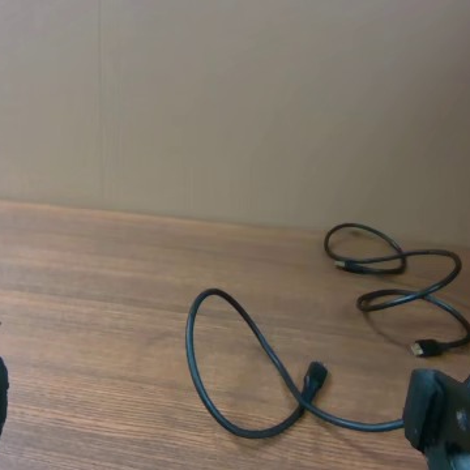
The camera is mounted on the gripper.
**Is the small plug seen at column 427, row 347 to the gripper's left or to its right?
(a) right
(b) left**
(a)

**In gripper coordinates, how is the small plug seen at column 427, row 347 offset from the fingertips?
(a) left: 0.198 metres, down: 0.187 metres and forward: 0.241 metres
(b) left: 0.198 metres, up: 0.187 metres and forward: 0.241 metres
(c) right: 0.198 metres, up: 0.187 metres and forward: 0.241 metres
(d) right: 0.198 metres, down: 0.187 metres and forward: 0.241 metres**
(d)

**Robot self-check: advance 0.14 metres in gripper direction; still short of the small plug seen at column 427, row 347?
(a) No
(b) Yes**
(b)

